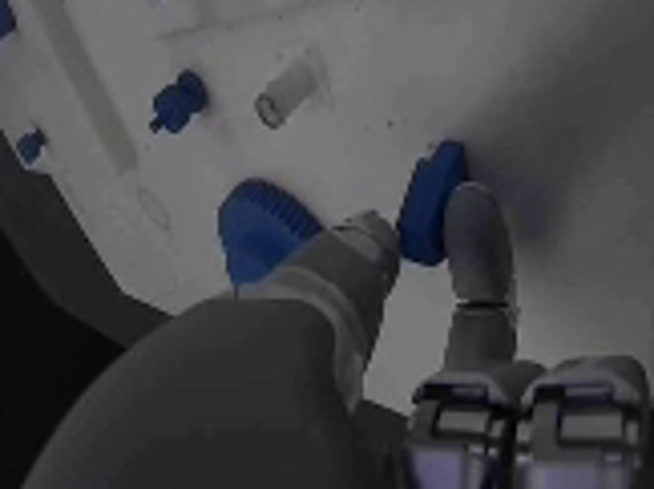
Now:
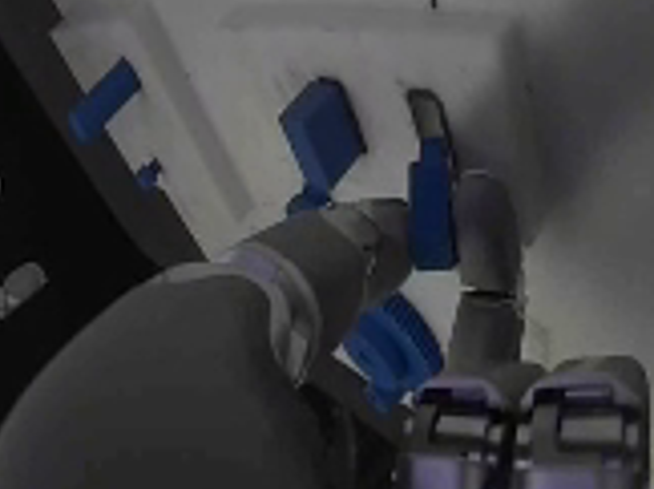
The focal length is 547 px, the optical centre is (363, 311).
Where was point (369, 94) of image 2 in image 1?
out of view
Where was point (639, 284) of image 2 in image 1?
out of view
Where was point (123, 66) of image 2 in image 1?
out of view
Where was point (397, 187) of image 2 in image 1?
out of view
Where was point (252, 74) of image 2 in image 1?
out of view
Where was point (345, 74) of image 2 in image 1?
out of view
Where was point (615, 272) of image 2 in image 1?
out of view
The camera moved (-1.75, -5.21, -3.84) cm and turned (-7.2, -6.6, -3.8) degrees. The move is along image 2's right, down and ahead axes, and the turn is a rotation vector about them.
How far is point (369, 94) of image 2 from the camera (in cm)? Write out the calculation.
In image 1: out of view, so can't triangulate
Depth: about 13.8 cm
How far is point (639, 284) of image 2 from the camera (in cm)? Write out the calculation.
In image 1: out of view, so can't triangulate
Depth: about 12.0 cm
